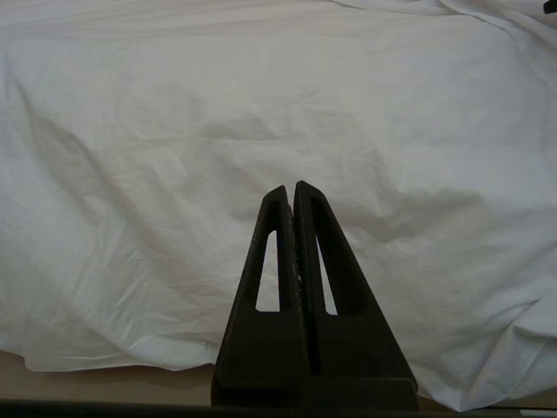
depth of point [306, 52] 45.3 cm or so.
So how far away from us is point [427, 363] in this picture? 46.0 cm or so.
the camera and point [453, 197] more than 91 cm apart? No.
